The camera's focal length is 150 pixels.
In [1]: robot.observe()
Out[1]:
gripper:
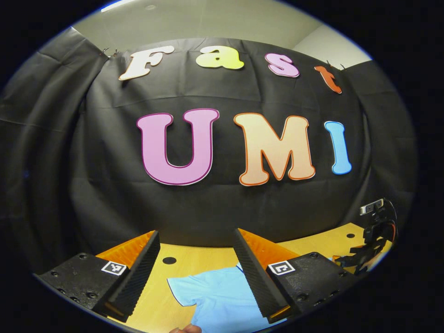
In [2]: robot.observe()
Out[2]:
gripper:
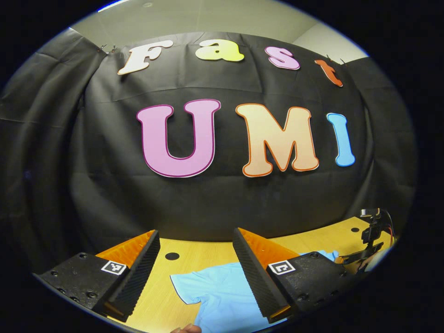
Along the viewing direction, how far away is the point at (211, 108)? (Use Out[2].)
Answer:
Approximately 48.8 cm.
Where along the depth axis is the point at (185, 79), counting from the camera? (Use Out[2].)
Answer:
Approximately 52.0 cm.
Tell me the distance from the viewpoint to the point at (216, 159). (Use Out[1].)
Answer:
Approximately 51.1 cm.
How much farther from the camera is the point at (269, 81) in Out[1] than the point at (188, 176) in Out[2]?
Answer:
9.2 cm.
